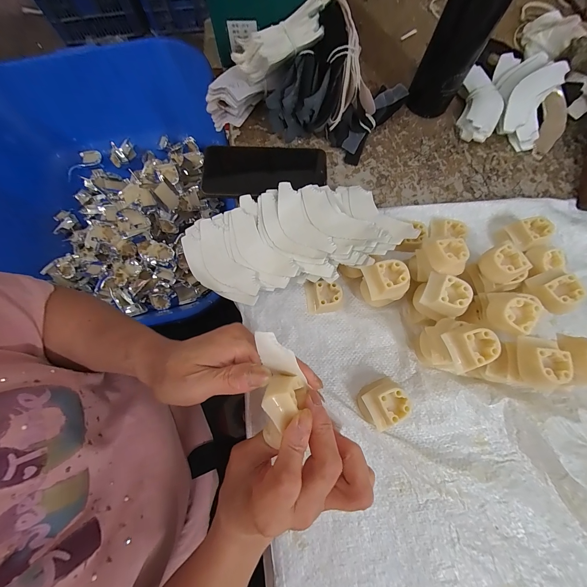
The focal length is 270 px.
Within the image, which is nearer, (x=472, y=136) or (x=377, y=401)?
(x=377, y=401)

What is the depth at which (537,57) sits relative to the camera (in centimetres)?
39.7

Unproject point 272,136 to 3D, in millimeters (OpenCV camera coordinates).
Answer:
(-31, -227, 393)

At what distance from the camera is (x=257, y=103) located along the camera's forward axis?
397 millimetres

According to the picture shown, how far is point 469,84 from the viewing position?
0.401 m

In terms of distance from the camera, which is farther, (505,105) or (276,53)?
(505,105)

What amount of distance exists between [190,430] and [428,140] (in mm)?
523

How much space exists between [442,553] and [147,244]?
553mm

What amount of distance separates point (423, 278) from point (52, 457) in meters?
0.355

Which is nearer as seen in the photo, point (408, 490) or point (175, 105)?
point (408, 490)

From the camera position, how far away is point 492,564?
259mm

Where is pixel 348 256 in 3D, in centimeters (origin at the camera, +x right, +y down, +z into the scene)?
(5.9, -4.0, 29.6)

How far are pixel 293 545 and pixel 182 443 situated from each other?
0.538 ft

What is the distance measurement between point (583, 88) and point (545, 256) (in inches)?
12.35

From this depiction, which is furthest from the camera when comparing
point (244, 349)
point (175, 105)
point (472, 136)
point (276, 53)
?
point (175, 105)

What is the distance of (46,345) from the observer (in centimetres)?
24.8

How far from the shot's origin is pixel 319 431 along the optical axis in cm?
17.8

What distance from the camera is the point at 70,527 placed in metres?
0.193

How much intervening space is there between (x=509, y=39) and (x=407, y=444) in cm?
66.1

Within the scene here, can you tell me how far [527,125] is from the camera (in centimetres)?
38.3

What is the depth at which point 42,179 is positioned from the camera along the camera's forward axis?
643 millimetres

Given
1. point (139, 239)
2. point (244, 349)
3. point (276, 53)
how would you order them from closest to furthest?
point (244, 349) < point (276, 53) < point (139, 239)

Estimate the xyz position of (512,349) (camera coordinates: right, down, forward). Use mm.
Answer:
(211, 54, 263)
